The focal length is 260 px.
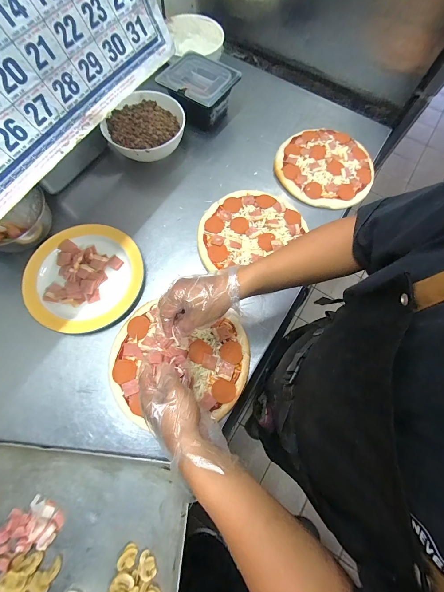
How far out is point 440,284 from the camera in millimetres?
206

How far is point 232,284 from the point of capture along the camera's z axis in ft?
1.205

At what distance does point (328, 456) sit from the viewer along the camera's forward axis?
27.3 cm

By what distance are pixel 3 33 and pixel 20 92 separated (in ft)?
0.176

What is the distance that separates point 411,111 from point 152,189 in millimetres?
819

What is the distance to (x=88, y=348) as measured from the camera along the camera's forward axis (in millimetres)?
546

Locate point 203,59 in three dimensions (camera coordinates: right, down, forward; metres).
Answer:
(-0.048, -0.642, 0.675)

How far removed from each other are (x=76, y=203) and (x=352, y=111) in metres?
0.876

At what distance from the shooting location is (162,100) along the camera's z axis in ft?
2.149

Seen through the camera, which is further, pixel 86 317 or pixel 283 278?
pixel 86 317

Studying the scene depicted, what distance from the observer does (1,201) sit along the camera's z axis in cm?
32.8

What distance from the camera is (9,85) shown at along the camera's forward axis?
30.4 centimetres

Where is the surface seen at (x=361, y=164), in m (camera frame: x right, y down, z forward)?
(0.374, -0.353, 0.669)

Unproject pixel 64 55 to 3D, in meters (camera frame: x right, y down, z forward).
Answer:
(-0.206, -0.316, 0.331)

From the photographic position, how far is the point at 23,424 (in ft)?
1.642

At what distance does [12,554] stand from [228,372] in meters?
0.436

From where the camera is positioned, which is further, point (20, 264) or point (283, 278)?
point (20, 264)

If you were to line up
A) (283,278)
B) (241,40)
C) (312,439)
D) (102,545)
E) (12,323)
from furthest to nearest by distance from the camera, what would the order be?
(241,40), (12,323), (102,545), (283,278), (312,439)

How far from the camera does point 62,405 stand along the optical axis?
51.1 cm

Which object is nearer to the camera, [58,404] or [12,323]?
[58,404]

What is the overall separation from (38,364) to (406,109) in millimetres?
1201

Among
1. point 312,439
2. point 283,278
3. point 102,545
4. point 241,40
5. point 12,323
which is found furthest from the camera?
point 241,40

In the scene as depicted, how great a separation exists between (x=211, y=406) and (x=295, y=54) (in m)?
1.073
